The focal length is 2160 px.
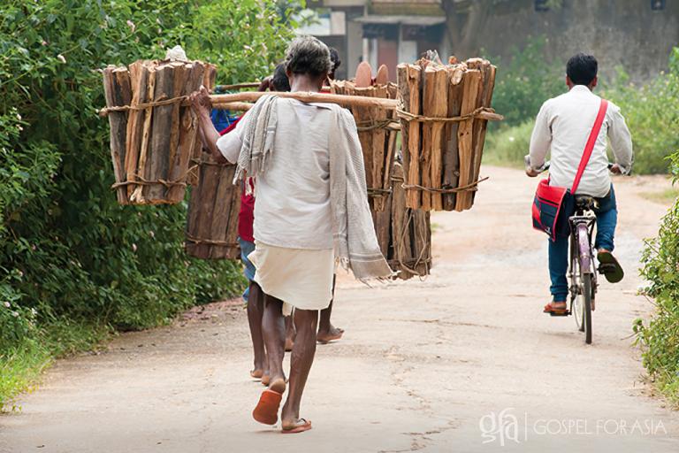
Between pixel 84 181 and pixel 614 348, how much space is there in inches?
157

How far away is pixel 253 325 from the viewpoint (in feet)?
40.5

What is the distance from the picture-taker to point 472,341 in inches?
607

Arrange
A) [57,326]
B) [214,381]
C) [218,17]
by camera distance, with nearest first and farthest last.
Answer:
[214,381], [57,326], [218,17]

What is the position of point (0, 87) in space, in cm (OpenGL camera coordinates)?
(-217, 89, -1385)

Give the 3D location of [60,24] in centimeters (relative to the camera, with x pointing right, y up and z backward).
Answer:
(-187, 135, -1448)

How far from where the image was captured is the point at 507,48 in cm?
6054

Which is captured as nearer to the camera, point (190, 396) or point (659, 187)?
point (190, 396)

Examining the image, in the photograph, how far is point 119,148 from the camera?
12.0 metres

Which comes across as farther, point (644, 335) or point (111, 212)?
point (111, 212)

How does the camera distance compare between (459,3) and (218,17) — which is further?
(459,3)

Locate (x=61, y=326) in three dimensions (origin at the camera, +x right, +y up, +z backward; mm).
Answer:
(-1969, -710, -15309)

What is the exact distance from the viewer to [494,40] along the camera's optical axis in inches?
2402

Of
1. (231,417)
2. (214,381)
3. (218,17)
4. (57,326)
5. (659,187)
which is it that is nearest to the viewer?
(231,417)

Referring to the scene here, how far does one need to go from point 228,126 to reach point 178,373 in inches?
61.5

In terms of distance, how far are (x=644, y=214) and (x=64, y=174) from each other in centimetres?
1624

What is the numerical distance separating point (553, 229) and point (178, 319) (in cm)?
397

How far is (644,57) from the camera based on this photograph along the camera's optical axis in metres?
56.4

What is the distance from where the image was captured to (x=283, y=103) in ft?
32.9

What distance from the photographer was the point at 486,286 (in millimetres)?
21699

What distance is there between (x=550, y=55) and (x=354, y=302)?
131ft

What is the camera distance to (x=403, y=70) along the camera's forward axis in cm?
1136

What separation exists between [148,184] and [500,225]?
1861 centimetres
